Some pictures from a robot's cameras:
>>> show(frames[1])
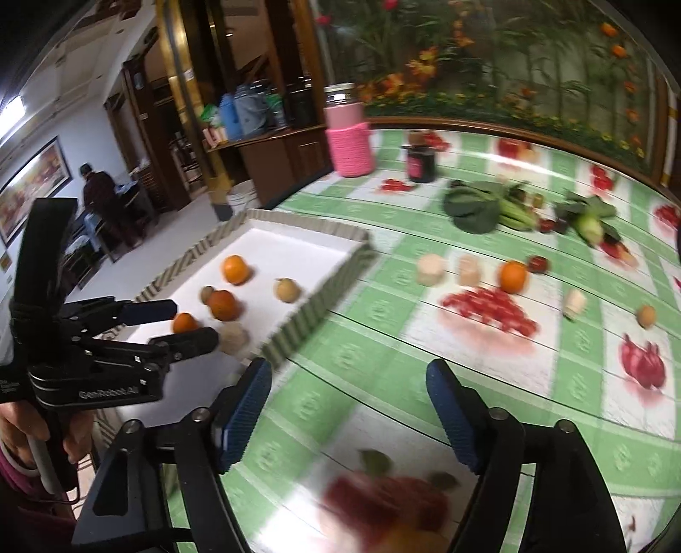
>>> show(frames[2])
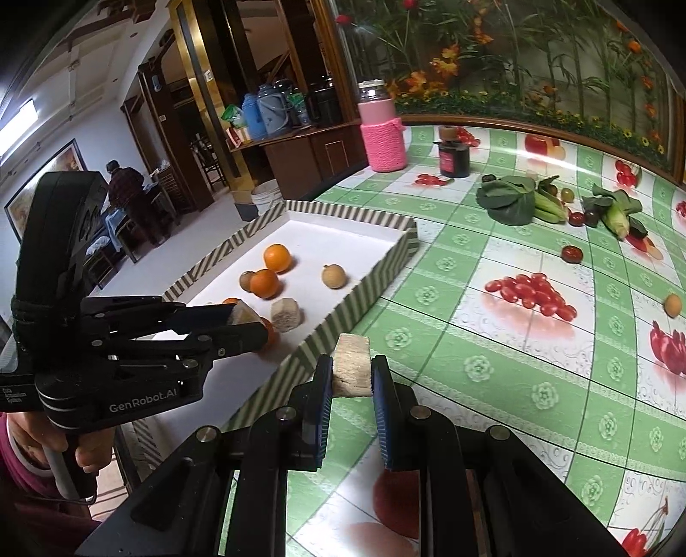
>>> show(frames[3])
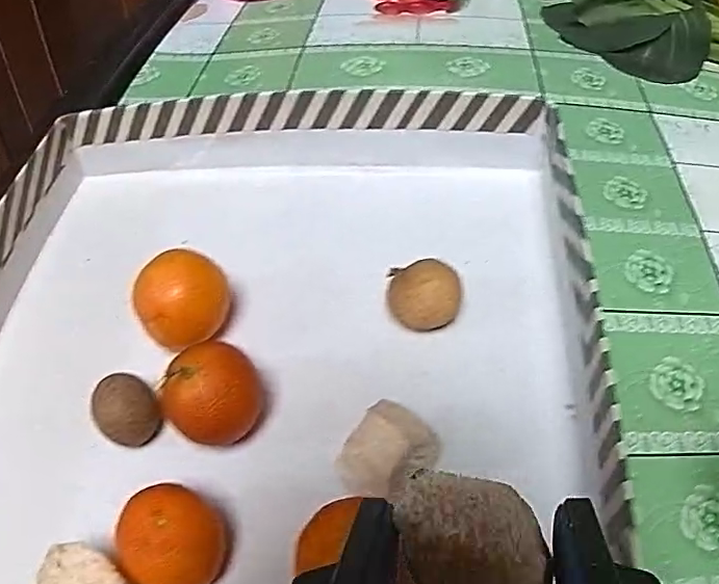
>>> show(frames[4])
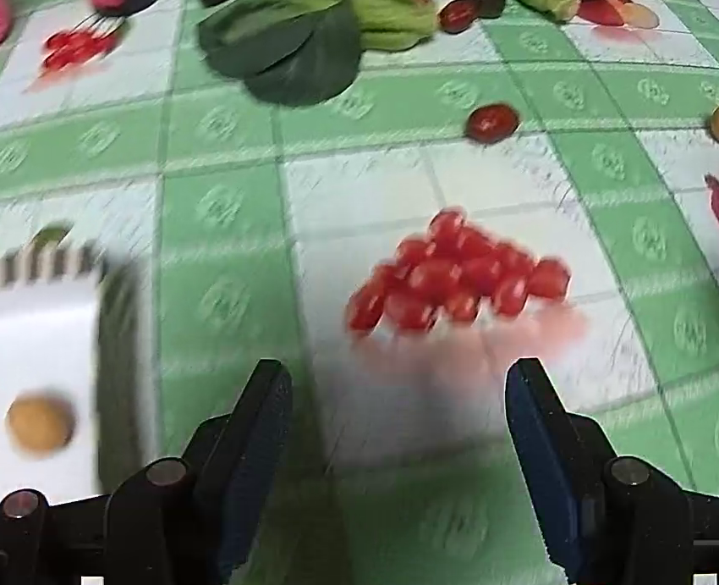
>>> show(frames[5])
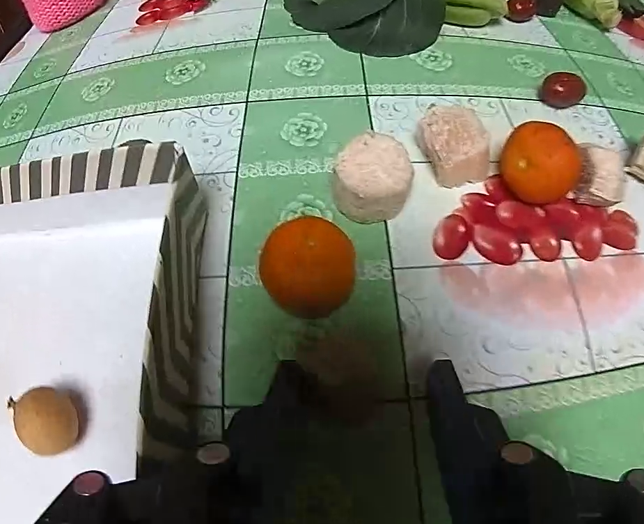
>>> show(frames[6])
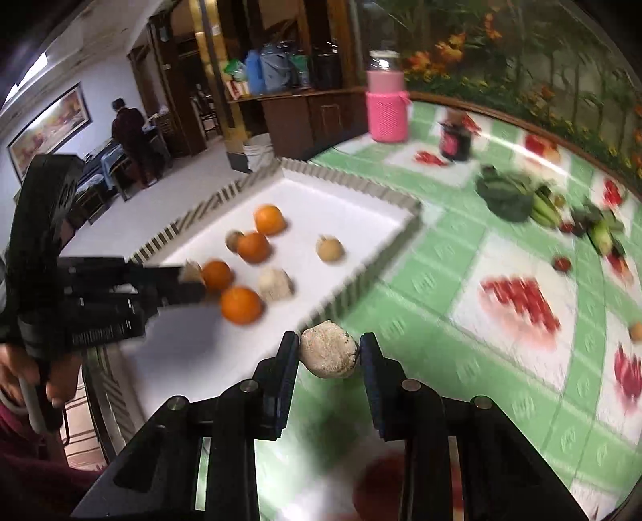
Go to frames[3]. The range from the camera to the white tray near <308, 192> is 27.2 centimeters.
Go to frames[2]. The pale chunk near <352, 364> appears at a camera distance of 10.7 centimeters.
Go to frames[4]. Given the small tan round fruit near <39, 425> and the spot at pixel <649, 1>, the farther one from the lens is the spot at pixel <649, 1>.
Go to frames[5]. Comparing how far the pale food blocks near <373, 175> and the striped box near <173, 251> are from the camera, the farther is the pale food blocks.
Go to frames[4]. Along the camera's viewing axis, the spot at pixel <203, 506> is 7.6 centimeters out.
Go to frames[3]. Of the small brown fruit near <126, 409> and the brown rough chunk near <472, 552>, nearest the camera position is the brown rough chunk.
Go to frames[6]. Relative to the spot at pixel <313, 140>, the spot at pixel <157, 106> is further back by 135.5 centimeters.
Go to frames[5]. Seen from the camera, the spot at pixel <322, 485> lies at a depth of 11.4 centimeters.
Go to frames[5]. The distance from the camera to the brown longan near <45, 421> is 10.4 centimeters.
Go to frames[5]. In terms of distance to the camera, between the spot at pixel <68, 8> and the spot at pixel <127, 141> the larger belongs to the spot at pixel <68, 8>.
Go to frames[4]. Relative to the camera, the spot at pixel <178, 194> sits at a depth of 22.7 centimeters.
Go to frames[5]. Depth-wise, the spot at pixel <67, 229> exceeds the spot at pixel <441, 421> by 7.0 centimeters.
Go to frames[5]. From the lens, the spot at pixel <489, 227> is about 15.5 centimeters away.
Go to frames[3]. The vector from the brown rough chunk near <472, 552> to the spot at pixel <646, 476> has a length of 10.0 centimeters.
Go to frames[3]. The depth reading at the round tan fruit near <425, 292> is 20.4 centimeters.
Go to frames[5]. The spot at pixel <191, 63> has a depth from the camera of 21.9 centimeters.
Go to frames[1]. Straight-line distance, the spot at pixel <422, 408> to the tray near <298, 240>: 25.1 centimeters.
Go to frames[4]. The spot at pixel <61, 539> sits 7.0 centimeters from the camera.
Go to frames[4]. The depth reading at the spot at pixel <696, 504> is 7.0 centimeters.
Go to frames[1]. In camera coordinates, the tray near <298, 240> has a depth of 33.1 centimeters.
